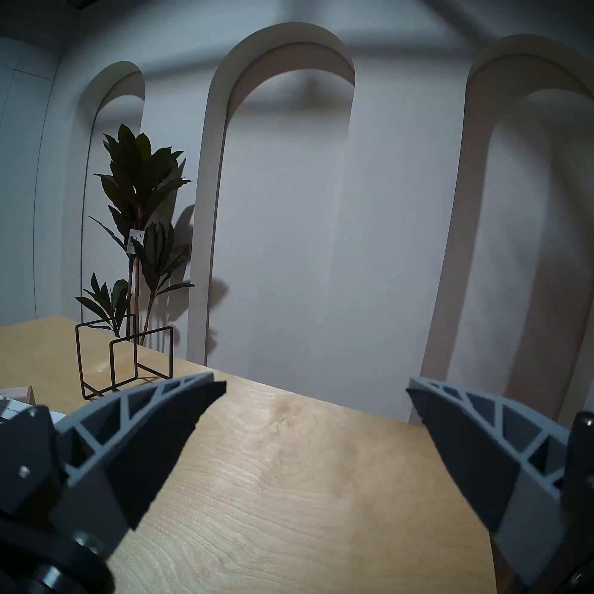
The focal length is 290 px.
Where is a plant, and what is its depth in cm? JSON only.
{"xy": [109, 306], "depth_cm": 145.5}
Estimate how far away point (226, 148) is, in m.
1.663
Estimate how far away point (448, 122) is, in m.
1.142
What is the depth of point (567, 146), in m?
1.147
